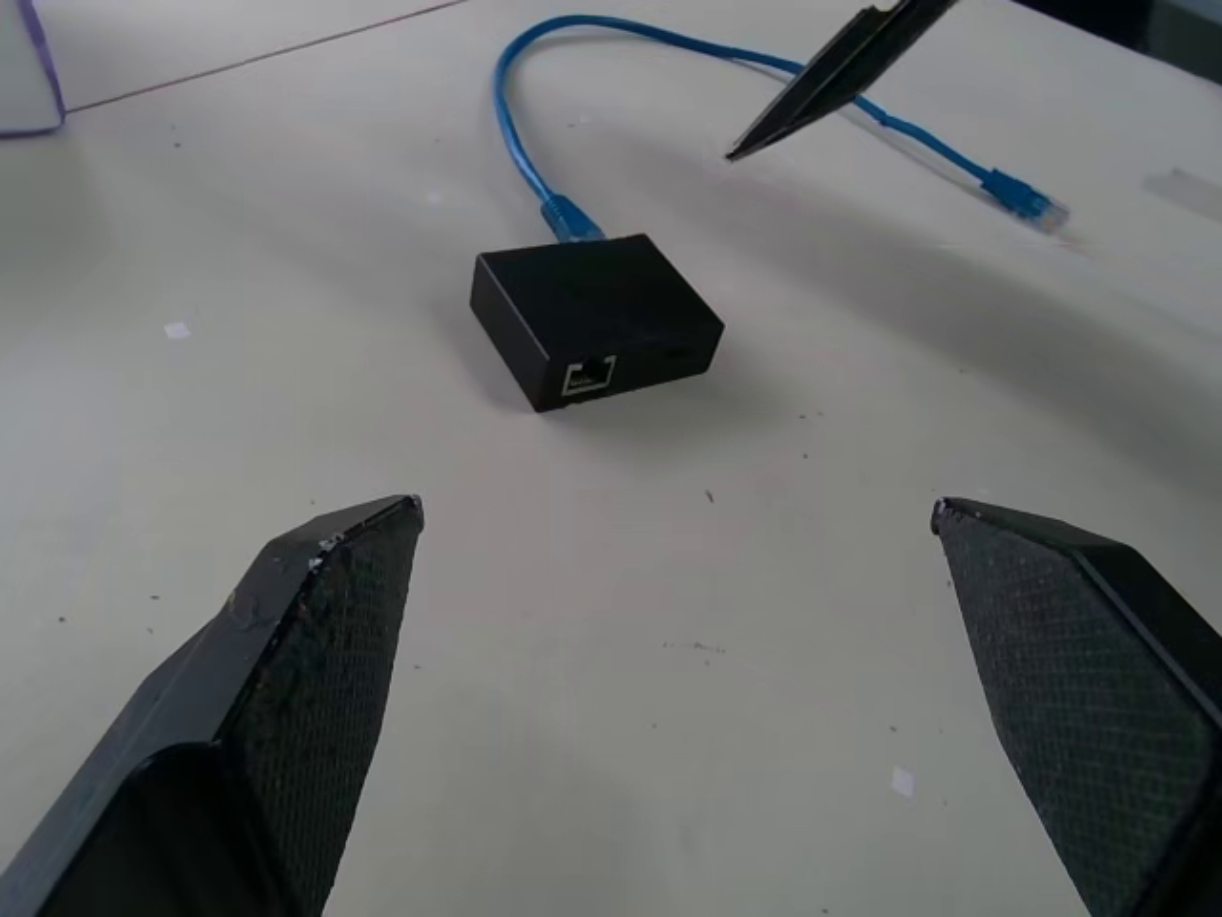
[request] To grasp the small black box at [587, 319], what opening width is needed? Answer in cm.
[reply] Around 6.0 cm, I'd say.
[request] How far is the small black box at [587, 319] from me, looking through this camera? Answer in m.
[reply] It's 0.200 m away.
